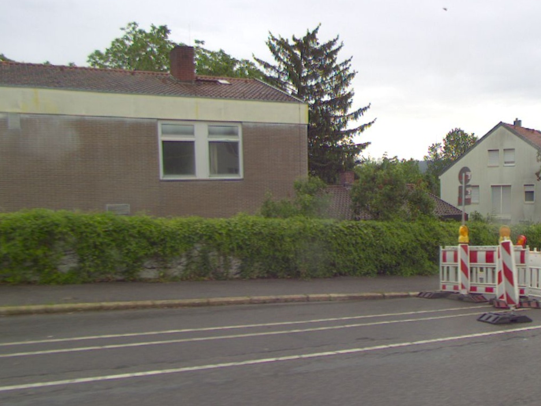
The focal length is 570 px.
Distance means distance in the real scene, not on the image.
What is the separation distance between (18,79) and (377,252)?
46.0 feet

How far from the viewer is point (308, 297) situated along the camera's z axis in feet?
36.3

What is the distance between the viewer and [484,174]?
4406 cm

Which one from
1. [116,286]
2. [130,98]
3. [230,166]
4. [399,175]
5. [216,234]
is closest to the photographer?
[116,286]

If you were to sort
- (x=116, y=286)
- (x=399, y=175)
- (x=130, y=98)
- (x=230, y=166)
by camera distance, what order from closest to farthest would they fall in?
(x=116, y=286), (x=399, y=175), (x=130, y=98), (x=230, y=166)

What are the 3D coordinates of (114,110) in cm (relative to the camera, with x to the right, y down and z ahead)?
(-543, -310, 2098)

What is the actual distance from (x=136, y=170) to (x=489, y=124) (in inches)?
1253

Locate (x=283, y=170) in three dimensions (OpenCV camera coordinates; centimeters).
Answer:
(57, -129, 2358)

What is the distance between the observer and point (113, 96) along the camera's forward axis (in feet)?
68.8

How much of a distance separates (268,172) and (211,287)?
12.6 meters

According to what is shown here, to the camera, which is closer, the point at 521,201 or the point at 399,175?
the point at 399,175

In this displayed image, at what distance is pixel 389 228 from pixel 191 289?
6.28 meters

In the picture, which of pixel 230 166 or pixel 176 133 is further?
pixel 230 166

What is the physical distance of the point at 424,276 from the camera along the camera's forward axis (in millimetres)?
14054

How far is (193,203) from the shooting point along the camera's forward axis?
22.2m

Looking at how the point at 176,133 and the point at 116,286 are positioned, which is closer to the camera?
the point at 116,286

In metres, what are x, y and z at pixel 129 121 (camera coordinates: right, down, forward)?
(-4.97, -2.76, 21.19)

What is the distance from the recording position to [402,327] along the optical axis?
26.3 feet

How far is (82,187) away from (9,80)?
416 centimetres

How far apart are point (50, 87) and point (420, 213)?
12.9 metres

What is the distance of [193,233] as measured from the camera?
12586 mm

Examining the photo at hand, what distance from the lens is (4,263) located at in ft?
36.8

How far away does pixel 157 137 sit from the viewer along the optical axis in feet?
71.0
